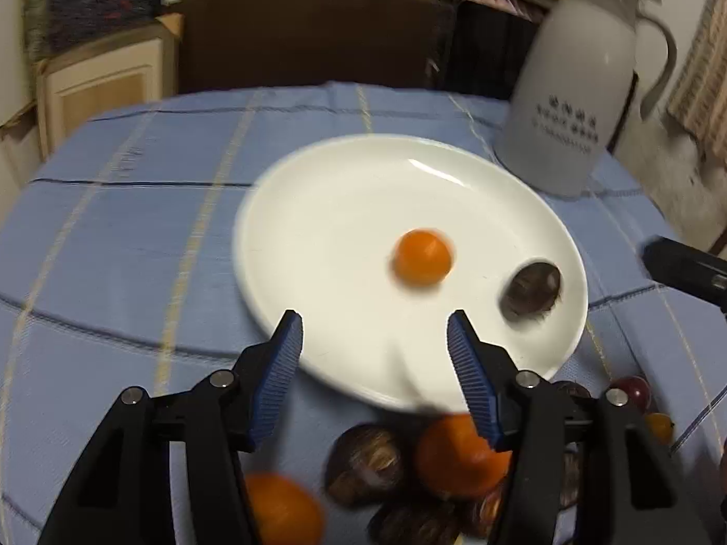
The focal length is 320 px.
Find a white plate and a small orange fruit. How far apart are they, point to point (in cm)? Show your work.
White plate: pixel (319, 228), depth ≈ 24.0 cm
Small orange fruit: pixel (423, 258), depth ≈ 19.8 cm
Gap across the image ≈ 7.5 cm
Depth gap = 24.0 - 19.8 = 4.2 cm
Straight-line distance = √(gap across the image² + depth gap²) = √(7.5² + 4.2²) = 8.6 cm
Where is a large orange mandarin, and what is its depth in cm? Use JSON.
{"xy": [457, 463], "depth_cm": 10.8}
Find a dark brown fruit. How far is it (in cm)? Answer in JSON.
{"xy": [365, 465], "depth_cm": 11.8}
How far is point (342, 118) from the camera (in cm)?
39.2
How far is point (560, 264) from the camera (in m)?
0.227
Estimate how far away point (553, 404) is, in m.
0.062
